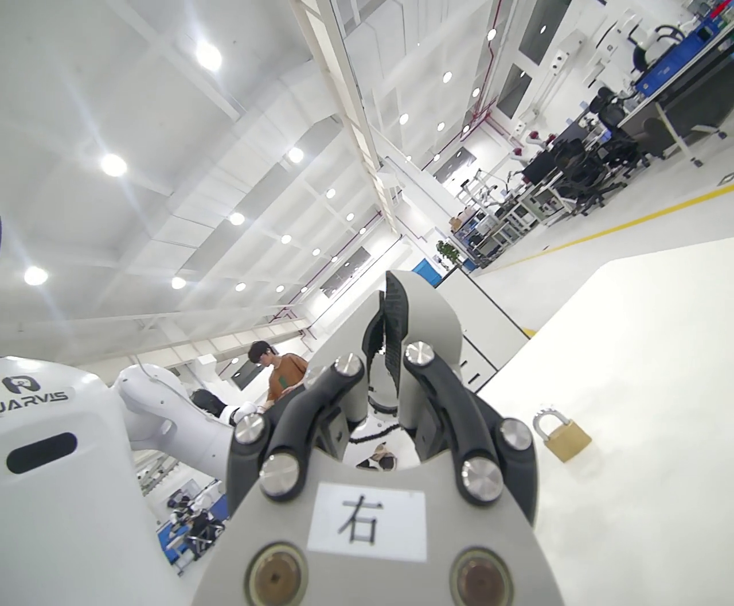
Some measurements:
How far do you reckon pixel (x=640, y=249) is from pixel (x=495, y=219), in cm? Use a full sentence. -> The distance separating pixel (x=640, y=249) and pixel (x=495, y=219) is roughly 361 centimeters.
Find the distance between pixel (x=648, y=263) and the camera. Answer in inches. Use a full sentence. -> Pixel (x=648, y=263) appears at a camera distance of 19 inches.
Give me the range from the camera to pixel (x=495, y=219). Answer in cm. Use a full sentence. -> Relative to the camera, pixel (x=495, y=219) sits at a depth of 537 centimeters.
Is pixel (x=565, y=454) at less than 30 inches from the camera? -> yes
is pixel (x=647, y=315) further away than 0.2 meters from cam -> yes
